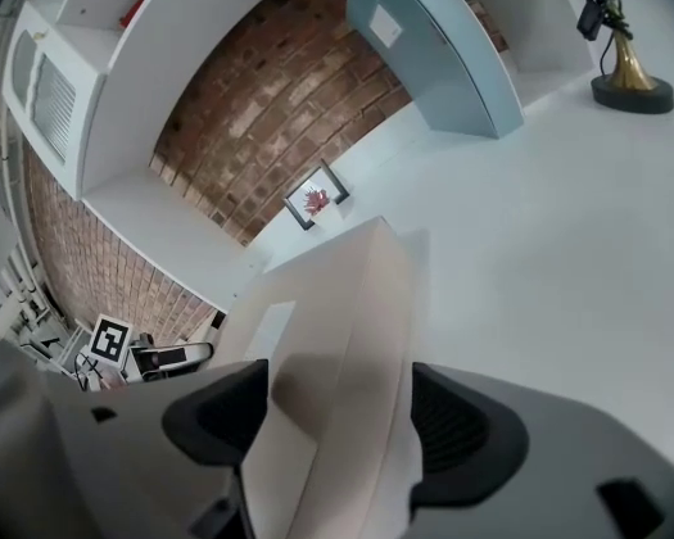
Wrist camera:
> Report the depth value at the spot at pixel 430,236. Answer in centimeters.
19.1 centimeters
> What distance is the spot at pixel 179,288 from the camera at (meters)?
0.853 meters
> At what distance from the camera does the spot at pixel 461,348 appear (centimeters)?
10.9 centimeters
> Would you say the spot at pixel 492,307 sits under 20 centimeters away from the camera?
yes
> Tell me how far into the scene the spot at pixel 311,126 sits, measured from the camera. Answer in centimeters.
44.9 centimeters
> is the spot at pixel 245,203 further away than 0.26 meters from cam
yes
